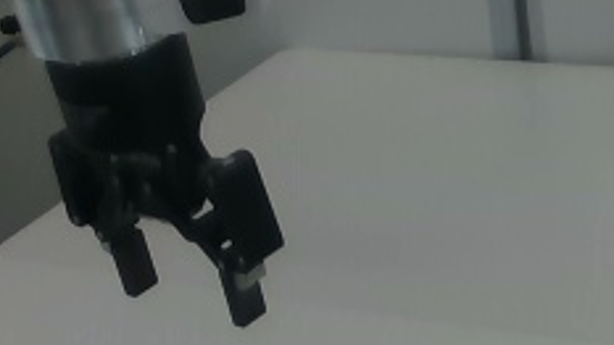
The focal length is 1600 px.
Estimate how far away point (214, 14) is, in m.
0.815
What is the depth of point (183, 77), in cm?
84.4
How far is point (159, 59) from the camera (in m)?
0.827
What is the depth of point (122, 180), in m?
0.883
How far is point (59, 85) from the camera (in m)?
0.835
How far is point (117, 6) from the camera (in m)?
0.796
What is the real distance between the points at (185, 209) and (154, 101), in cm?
6.7
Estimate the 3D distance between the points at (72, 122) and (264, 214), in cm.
11.1
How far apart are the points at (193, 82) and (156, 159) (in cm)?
4.6
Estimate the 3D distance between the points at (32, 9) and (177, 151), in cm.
10.3
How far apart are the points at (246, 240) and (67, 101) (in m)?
0.117
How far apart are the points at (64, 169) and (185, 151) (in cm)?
10.4
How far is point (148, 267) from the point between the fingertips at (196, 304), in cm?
4.6
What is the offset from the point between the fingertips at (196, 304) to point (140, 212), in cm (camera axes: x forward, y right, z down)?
-3.8, -2.4, -4.9
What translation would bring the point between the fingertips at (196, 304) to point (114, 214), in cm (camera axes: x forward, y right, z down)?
-3.0, -4.1, -4.9
